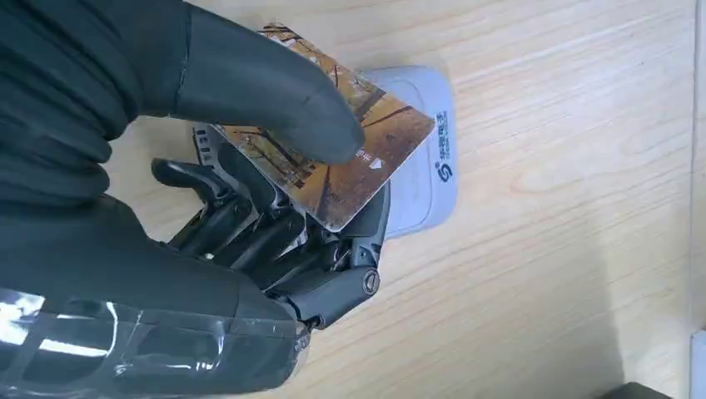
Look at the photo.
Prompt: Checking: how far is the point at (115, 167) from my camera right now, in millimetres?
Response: Approx. 162 millimetres

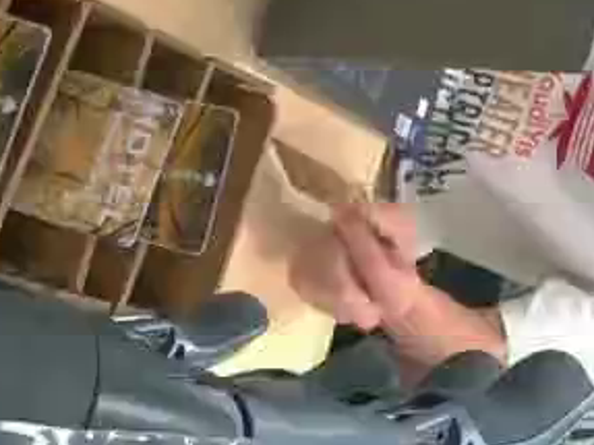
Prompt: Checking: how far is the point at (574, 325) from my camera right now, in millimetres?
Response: Approx. 845 millimetres

